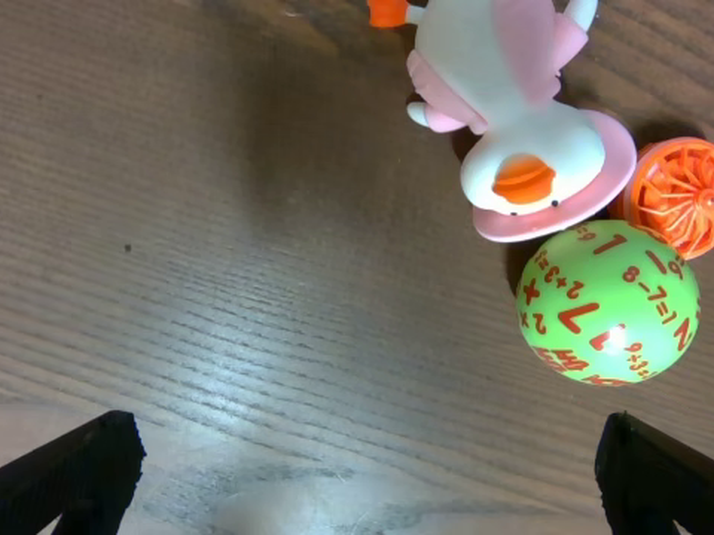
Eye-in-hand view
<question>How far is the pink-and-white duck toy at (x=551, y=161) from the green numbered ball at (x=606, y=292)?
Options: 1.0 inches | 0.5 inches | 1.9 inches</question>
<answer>1.9 inches</answer>
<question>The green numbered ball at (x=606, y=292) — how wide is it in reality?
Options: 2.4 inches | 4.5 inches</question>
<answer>2.4 inches</answer>
